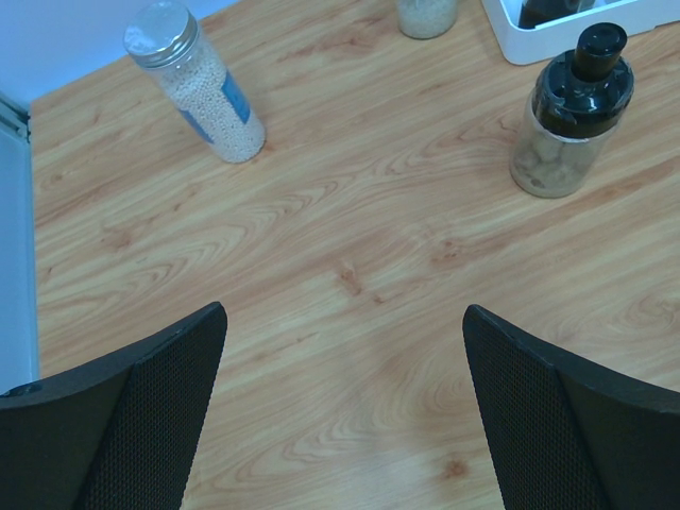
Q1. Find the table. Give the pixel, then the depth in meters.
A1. <351, 213>, 0.39m

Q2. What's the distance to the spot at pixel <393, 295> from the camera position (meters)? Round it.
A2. 0.36m

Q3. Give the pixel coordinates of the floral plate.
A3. Not in view

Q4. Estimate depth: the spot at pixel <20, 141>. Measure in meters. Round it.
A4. 0.58m

